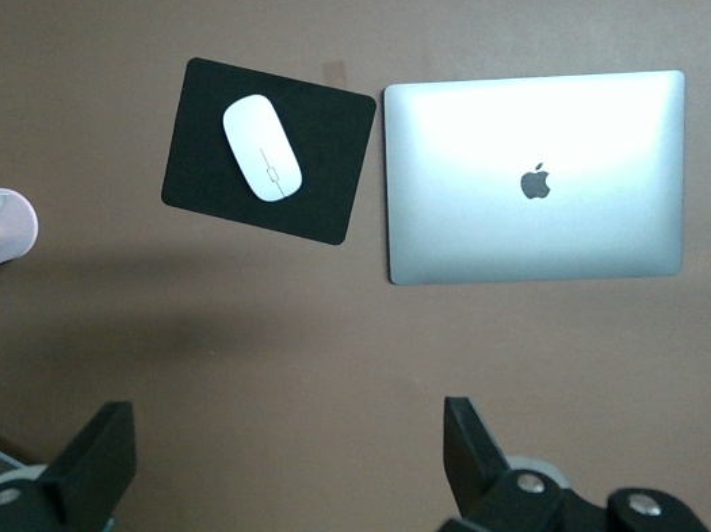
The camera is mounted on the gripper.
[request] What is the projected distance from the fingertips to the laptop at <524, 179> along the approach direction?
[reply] 15.2 in
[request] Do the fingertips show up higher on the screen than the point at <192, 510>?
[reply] yes
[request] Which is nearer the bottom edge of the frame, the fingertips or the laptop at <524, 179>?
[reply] the fingertips
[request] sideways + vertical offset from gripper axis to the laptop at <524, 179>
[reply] right 8.5 in and up 2.5 in
